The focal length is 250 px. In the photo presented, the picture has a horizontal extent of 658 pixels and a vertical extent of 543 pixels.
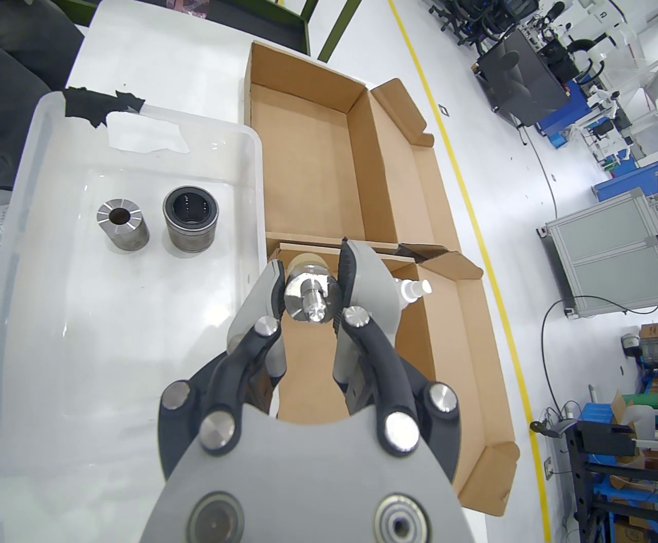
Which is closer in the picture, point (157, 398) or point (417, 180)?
point (157, 398)

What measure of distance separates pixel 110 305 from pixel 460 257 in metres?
0.47

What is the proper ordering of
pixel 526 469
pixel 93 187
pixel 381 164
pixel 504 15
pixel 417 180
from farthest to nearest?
pixel 504 15 → pixel 526 469 → pixel 417 180 → pixel 381 164 → pixel 93 187

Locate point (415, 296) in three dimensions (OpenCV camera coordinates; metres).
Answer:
(0.102, 0.040, 0.267)

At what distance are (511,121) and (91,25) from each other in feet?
13.63

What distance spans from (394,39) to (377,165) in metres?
2.69

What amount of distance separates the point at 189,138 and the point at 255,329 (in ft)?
0.88

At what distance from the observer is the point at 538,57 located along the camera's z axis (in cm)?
231.2

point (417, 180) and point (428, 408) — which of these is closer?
point (428, 408)

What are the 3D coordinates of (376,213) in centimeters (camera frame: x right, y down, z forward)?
(9.0, -7.8, 40.3)

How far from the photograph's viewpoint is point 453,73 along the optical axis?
2.61 metres

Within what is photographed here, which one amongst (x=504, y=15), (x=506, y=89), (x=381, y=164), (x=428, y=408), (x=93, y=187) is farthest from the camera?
(x=504, y=15)

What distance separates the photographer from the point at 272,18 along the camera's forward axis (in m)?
0.78

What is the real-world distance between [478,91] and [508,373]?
10.323 feet

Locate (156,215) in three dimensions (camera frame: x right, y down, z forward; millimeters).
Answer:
(-201, -56, 297)

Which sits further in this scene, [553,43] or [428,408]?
[553,43]

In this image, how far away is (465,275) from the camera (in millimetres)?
483

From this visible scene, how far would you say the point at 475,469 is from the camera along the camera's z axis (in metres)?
0.35

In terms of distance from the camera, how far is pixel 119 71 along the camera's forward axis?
32.6 centimetres

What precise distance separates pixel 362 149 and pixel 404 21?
327.6 centimetres

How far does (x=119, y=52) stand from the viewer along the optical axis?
0.33 m

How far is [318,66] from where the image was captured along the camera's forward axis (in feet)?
1.32

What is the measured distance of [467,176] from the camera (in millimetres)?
1981
